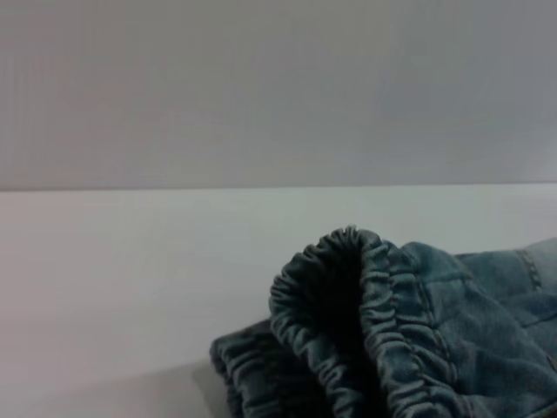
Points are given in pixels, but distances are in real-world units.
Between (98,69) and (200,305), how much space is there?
169 millimetres

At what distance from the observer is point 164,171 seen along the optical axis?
414mm

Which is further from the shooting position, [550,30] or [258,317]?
[550,30]

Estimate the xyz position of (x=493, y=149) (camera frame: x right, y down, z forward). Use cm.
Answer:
(23.9, -6.7, 57.9)

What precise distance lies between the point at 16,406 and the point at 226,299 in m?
0.129

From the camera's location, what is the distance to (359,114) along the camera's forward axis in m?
0.463

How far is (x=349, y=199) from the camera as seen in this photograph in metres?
0.495

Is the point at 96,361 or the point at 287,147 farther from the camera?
the point at 287,147

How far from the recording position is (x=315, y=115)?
442 millimetres

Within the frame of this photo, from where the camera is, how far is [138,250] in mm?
355

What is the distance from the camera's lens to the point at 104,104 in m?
0.365

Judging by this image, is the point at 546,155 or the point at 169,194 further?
the point at 546,155

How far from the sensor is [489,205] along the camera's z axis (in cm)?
56.2

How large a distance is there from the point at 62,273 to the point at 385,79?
298mm

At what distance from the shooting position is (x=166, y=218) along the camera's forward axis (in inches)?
15.65

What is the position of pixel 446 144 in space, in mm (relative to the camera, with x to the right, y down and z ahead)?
(177, -68, 540)

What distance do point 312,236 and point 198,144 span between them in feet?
0.374
